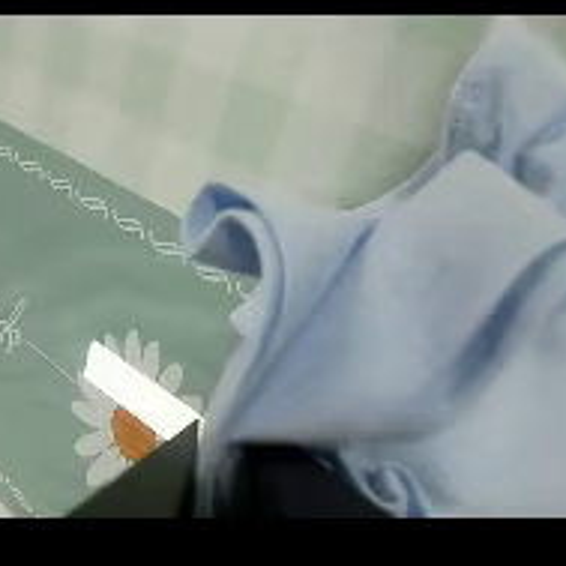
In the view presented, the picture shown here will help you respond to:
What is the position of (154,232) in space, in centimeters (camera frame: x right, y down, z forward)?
(-7.5, -3.0, 39.8)

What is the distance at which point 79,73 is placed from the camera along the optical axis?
434mm

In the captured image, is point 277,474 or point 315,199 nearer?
point 277,474

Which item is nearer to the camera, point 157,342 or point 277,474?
point 277,474

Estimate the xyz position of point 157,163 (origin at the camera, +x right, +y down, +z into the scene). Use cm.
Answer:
(-7.4, -7.0, 40.0)

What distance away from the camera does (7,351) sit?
1.585 feet

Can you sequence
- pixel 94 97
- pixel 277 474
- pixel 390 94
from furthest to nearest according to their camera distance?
1. pixel 94 97
2. pixel 390 94
3. pixel 277 474

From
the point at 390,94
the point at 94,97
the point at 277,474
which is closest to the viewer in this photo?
the point at 277,474

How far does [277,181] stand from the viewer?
1.146ft

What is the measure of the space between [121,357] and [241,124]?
0.521ft

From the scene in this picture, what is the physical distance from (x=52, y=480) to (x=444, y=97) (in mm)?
352

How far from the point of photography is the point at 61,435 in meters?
0.451

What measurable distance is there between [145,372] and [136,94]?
0.550 feet

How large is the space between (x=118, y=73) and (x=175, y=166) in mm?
78

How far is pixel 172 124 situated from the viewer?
0.394 meters

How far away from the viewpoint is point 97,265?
0.423 m

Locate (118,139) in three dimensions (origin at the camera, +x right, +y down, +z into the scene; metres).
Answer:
(-0.102, -0.089, 0.419)

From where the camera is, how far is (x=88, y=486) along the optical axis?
0.437 meters

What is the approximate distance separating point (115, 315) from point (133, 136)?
0.361ft

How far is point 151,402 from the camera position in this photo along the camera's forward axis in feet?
1.315

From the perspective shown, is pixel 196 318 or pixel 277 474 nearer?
pixel 277 474

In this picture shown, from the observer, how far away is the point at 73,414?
1.451 feet

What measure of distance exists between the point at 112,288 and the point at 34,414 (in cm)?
12.4
